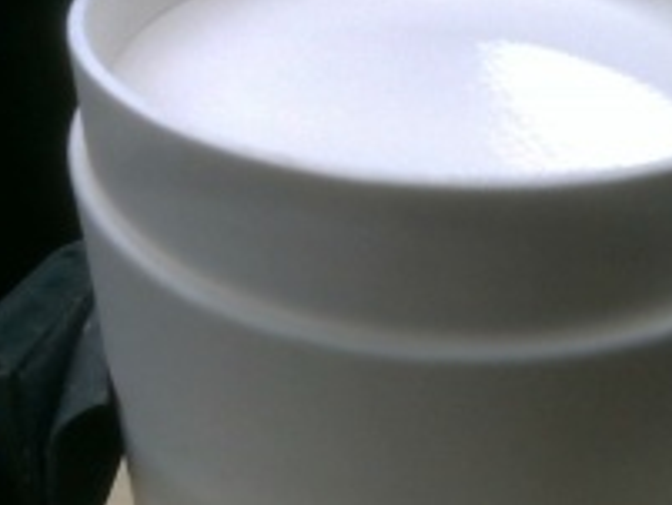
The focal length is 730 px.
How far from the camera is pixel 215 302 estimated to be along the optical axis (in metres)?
0.05

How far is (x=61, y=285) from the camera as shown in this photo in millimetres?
82

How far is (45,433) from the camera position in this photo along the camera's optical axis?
70 millimetres

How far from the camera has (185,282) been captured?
2.07 inches

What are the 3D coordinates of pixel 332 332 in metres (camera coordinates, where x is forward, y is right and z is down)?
(0.050, 0.000, 0.005)

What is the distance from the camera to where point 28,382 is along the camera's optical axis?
68 mm

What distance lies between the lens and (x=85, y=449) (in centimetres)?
7.2

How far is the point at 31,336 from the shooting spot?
72 millimetres

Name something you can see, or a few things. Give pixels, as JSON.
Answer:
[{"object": "topmost cup", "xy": [453, 322]}]

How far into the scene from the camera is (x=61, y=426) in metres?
0.07

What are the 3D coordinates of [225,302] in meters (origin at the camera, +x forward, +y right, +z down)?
(0.051, -0.008, 0.003)

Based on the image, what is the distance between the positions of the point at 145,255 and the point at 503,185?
27 mm
